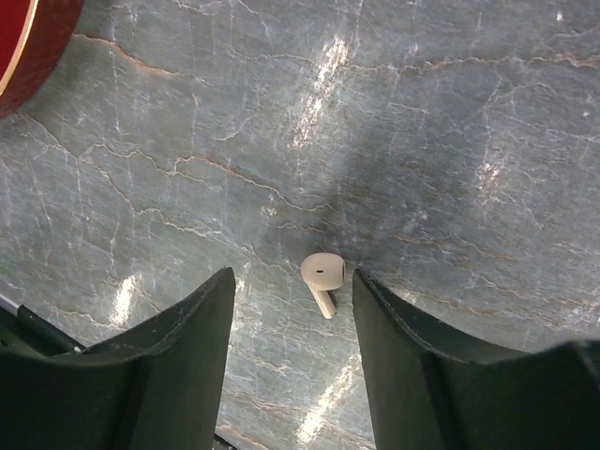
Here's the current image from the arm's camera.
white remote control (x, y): Not in view
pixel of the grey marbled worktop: (450, 141)
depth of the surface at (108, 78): 15.7 centimeters
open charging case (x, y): Not found
